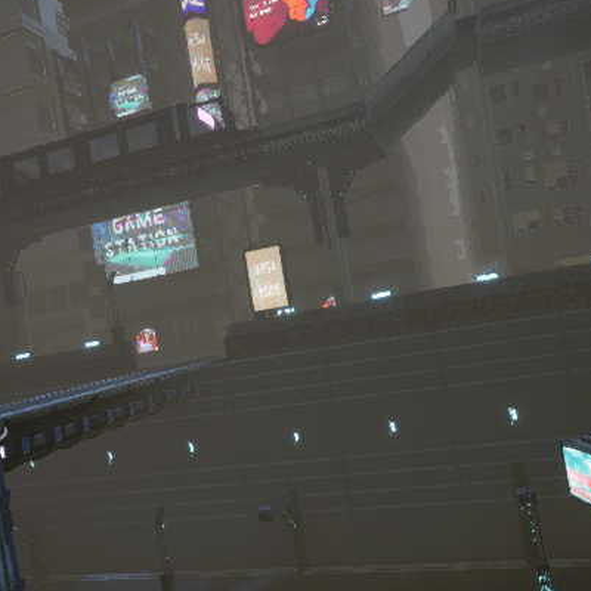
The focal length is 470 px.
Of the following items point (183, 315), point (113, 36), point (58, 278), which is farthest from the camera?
point (58, 278)

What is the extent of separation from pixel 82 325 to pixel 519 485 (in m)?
44.0

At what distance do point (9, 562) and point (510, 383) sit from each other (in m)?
21.1

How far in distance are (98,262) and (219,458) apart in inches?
929

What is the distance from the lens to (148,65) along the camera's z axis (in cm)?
4361

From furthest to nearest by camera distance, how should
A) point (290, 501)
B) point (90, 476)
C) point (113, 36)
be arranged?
point (113, 36) → point (90, 476) → point (290, 501)

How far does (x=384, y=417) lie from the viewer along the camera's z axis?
24606 millimetres

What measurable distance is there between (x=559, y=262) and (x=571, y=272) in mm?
10537

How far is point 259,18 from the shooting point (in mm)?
36593

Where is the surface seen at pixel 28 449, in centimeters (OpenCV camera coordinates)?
(-911, 540, 1759)

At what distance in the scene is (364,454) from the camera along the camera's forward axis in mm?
24980

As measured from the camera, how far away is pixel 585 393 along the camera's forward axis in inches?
831

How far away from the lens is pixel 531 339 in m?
21.8

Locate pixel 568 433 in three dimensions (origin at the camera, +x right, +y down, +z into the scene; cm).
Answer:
(1345, 680, 2158)

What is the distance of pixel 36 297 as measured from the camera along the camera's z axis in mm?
52516

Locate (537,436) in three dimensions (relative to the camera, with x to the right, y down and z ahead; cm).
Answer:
(1211, 705, 2209)

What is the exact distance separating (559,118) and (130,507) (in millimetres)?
37998

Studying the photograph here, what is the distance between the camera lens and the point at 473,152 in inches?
1423

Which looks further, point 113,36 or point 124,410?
point 113,36

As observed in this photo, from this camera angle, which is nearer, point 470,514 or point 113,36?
point 470,514

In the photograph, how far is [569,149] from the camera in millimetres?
31004

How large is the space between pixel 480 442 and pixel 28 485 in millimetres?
28702

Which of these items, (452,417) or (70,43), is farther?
(70,43)
